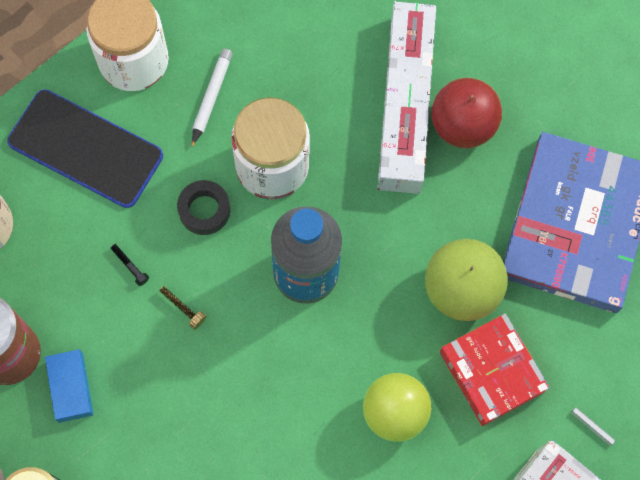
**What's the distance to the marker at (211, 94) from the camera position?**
roughly 4.3ft

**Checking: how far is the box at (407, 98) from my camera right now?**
roughly 4.2ft

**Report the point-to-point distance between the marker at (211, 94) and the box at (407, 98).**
roughly 0.7ft

